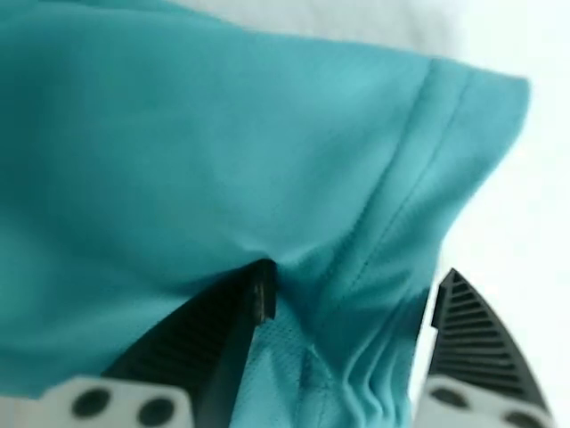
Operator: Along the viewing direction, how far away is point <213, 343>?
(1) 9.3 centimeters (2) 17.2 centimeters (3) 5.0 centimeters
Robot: (1) 9.3 centimeters
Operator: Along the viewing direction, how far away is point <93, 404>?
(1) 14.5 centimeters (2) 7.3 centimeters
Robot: (2) 7.3 centimeters
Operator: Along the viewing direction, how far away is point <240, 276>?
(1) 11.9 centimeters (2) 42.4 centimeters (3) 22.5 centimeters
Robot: (1) 11.9 centimeters
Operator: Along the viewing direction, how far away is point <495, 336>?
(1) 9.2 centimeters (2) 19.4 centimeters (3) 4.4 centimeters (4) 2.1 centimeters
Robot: (1) 9.2 centimeters
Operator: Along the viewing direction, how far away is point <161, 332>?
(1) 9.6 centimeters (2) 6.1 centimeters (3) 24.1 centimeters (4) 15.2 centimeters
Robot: (1) 9.6 centimeters
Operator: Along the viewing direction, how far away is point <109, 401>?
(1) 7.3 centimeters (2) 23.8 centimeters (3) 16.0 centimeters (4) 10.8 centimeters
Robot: (1) 7.3 centimeters
